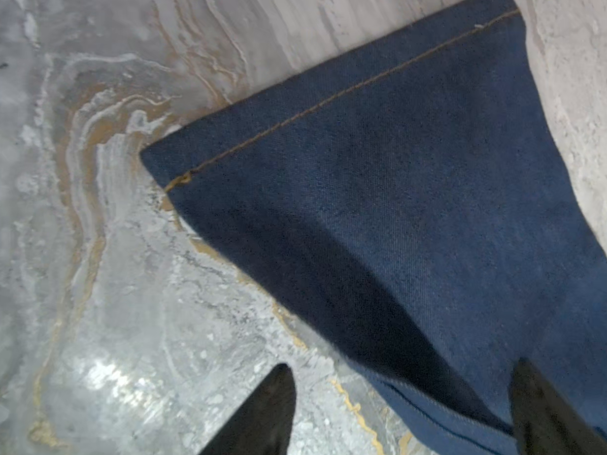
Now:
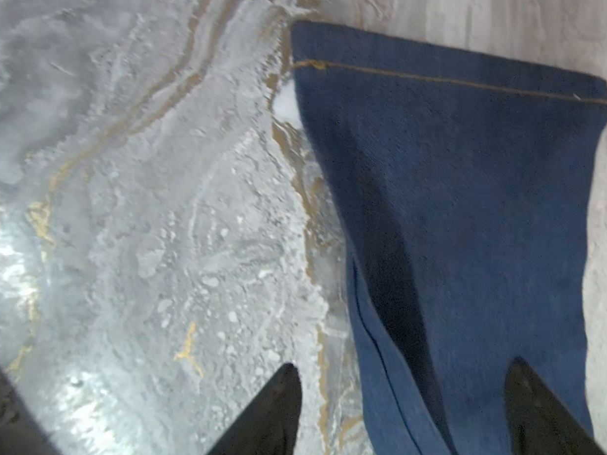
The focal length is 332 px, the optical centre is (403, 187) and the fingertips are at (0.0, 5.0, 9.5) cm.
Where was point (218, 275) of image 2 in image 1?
[219, 390]
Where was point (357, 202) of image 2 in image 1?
[302, 265]
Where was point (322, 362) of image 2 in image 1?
[353, 406]
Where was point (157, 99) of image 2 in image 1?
[77, 283]
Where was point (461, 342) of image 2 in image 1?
[469, 327]
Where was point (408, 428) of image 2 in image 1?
[449, 430]
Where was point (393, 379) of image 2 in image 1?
[414, 401]
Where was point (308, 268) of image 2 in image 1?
[296, 339]
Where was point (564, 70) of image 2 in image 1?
[451, 7]
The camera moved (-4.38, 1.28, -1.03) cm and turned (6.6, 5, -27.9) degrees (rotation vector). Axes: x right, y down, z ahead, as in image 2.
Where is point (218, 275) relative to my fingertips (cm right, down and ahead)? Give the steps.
Same point in image 1: (219, 390)
Lens distortion: small
With the camera's turn undone = (219, 390) rotated by (-6.6, -5, 27.9) degrees = (70, 325)
Shift in x = 70 - 218 = -148 px
Pixels from centre = 70 - 403 = -333 px
Depth = (focal length · move right - pixels from centre · move ahead) / shift = (332 · (-4.38) - (-333) · (-1.03)) / (-148) = (-1454.16 - 342.99) / (-148) = -1797.15 / (-148) = 12.1 cm
Right of the camera ≈ -6.7 cm
Down from the camera ≈ 3.0 cm
Offset = (right, down, depth) - fingertips = (-6.7, 3.0, 12.1) - (0.0, 5.0, 9.5) = (-6.7, -2.0, 2.6) cm
Is that point where the fingertips would close? no
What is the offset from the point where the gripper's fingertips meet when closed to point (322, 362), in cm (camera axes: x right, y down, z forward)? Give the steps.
Same point in image 1: (353, 406)
Lens distortion: small
With the camera's turn undone = (353, 406) rotated by (-6.6, -5, 27.9) degrees = (200, 409)
Shift in x = 200 - 322 = -122 px
Pixels from centre = 200 - 403 = -203 px
Depth = (focal length · move right - pixels from centre · move ahead) / shift = (332 · (-4.38) - (-203) · (-1.03)) / (-122) = (-1454.16 - 209.09) / (-122) = -1663.25 / (-122) = 13.6 cm
Right of the camera ≈ -3.3 cm
Down from the camera ≈ 6.7 cm
Offset = (right, down, depth) - fingertips = (-3.3, 6.7, 13.6) - (0.0, 5.0, 9.5) = (-3.3, 1.7, 4.1) cm
Is that point where the fingertips would close? no
